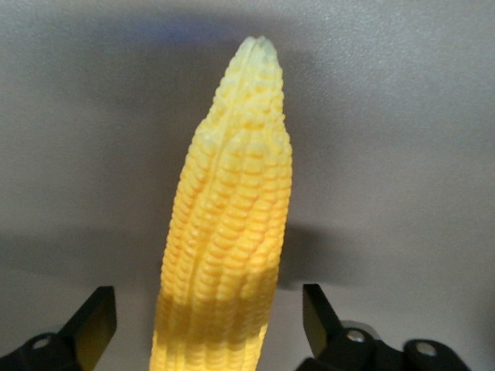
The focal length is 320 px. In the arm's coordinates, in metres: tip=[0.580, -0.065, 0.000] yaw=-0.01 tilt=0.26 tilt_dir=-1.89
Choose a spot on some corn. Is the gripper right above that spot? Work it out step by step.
Corn: pixel (229, 222)
Spot straight below the gripper: (209, 290)
Error right in the image ≈ 0.013 m
Error up in the image ≈ 0.061 m
Image right, in the arm's axes = (cos(yaw), sin(yaw)) = (cos(-0.01), sin(-0.01)) = (1.000, -0.010)
Image up, in the arm's axes = (-sin(yaw), cos(yaw)) = (0.010, 1.000)
Move = error right * image right + error up * image up = 0.013 * (1.000, -0.010) + 0.061 * (0.010, 1.000) = (0.014, 0.061) m
Goal = tip + move = (0.580, -0.065) + (0.014, 0.061) = (0.594, -0.004) m
Distance to move = sqrt(0.014^2 + 0.061^2) = 0.063 m
Lined up (within 0.02 m)? 0.063 >= 0.02, so no
